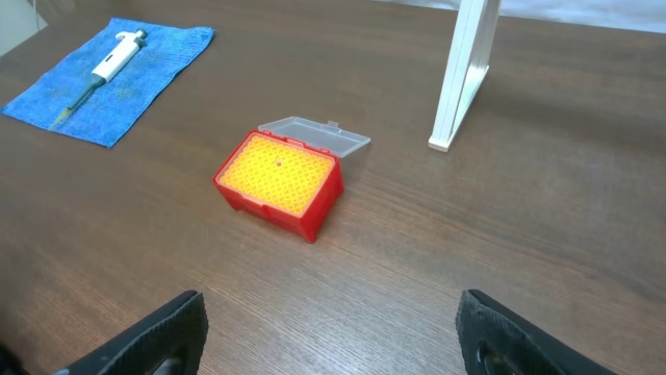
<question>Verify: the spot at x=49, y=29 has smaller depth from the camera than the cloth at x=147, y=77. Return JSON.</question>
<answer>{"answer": false}</answer>
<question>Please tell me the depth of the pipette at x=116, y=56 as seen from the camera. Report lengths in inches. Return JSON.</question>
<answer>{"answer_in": 25.2}</answer>
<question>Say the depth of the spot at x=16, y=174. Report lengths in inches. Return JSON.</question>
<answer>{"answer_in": 20.8}</answer>
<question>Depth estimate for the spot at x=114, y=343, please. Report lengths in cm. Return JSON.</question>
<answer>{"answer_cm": 6.7}</answer>
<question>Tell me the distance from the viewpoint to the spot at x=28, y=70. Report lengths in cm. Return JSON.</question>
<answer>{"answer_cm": 70.0}</answer>
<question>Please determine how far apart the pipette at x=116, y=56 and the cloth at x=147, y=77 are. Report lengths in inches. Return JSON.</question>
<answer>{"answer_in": 3.5}</answer>
